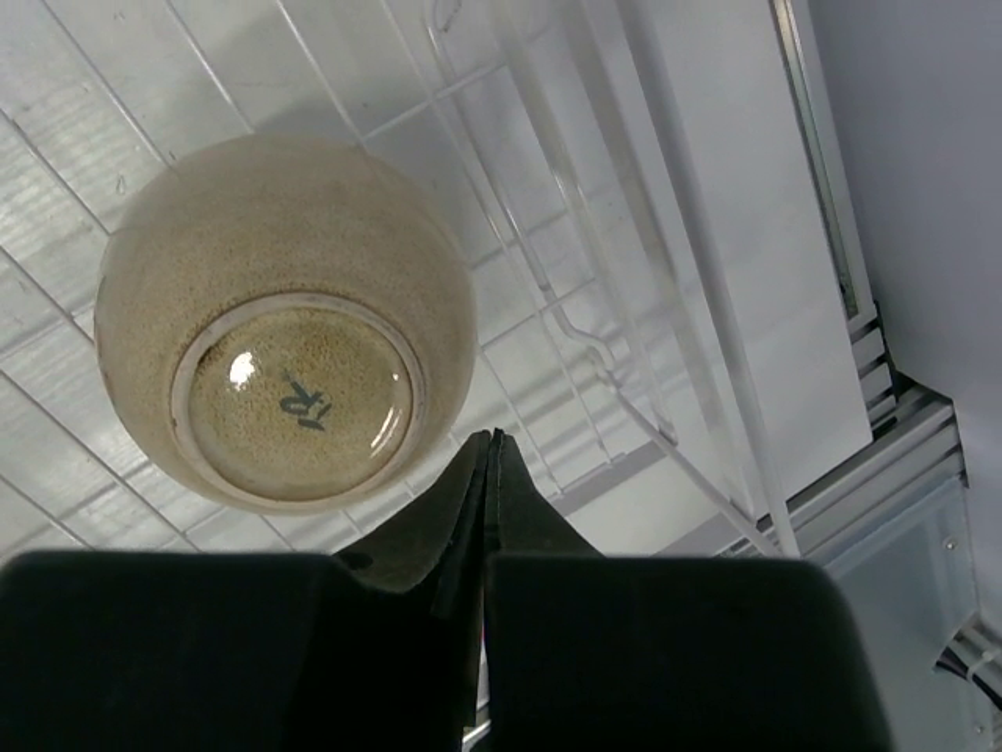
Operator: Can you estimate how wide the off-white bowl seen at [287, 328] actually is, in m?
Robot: 0.095m
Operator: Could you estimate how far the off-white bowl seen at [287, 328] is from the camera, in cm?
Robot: 14.2cm
